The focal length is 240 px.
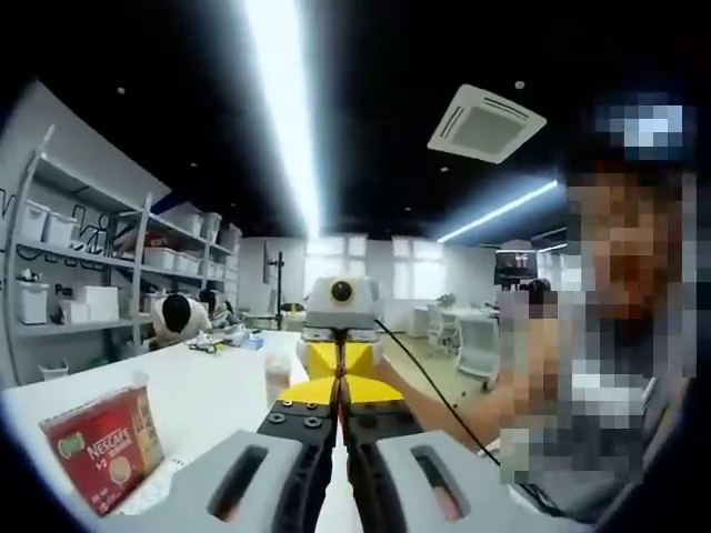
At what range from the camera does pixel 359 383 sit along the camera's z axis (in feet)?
0.303

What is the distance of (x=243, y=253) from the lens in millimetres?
4898

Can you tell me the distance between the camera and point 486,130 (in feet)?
4.865

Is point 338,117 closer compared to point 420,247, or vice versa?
point 338,117

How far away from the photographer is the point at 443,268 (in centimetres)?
533.4

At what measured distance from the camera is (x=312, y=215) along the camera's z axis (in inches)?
171.89

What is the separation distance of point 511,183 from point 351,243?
366.9 cm

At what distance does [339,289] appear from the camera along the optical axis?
0.826 ft

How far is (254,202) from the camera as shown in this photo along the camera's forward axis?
3.739 meters

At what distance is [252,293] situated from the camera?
4725 mm

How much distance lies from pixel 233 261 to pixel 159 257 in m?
2.356

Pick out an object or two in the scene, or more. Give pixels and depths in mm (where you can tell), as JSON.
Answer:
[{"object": "red Nescafe box", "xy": [106, 444]}, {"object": "white table", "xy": [211, 400], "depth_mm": 534}]

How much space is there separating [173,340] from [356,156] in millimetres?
2509

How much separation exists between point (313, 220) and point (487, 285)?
4524 millimetres

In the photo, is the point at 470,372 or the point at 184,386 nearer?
the point at 184,386

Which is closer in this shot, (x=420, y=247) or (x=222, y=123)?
(x=222, y=123)

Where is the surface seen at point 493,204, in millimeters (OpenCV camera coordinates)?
(2430, -1054, 3244)

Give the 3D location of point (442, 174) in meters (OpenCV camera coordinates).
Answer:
(1.211, -1.188, 2.641)
